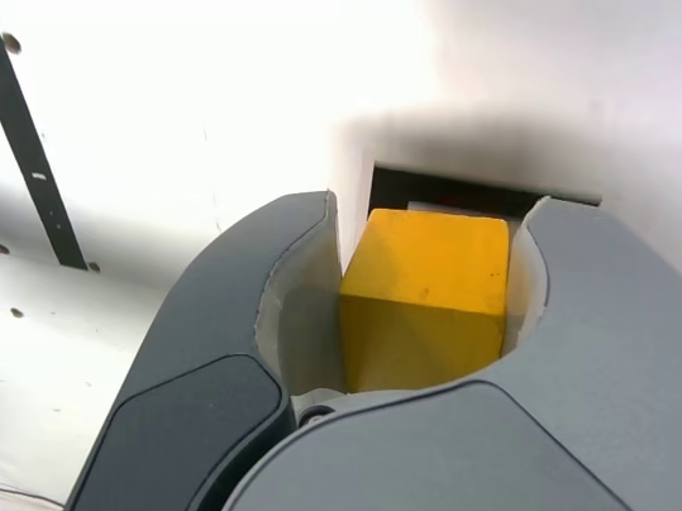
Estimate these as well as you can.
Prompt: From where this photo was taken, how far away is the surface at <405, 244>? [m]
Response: About 0.131 metres from the camera.

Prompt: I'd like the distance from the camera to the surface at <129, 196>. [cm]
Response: About 25.9 centimetres.

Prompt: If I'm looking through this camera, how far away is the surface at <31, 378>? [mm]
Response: I'd estimate 418 millimetres.

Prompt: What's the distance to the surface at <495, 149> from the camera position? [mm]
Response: Approximately 203 millimetres.

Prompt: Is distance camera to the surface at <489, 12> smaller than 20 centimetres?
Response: Yes.

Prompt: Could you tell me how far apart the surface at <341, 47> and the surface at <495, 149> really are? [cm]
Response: ~7.5 centimetres

